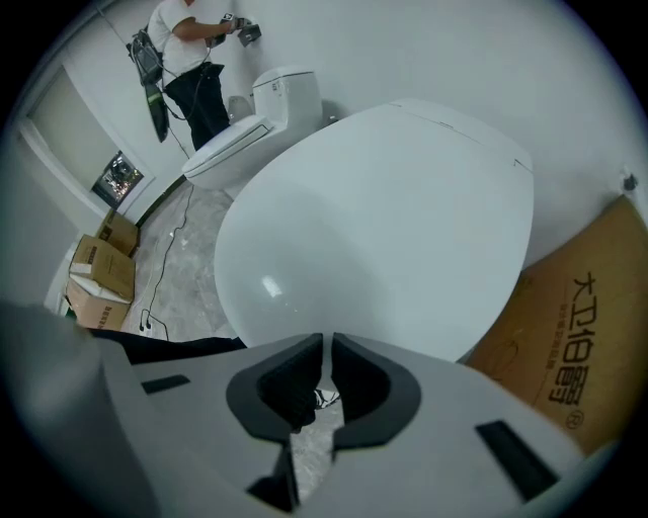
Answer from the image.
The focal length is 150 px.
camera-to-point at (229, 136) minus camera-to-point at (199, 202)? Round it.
About -60 centimetres.
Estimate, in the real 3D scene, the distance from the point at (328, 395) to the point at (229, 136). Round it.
roughly 110 centimetres
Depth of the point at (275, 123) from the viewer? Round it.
About 55 centimetres from the camera.
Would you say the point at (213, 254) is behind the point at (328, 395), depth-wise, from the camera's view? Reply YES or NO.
YES
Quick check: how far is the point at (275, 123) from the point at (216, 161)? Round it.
Somewhere around 32 centimetres.
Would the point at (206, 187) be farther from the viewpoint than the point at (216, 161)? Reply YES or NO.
YES
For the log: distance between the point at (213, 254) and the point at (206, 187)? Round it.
About 39 centimetres.
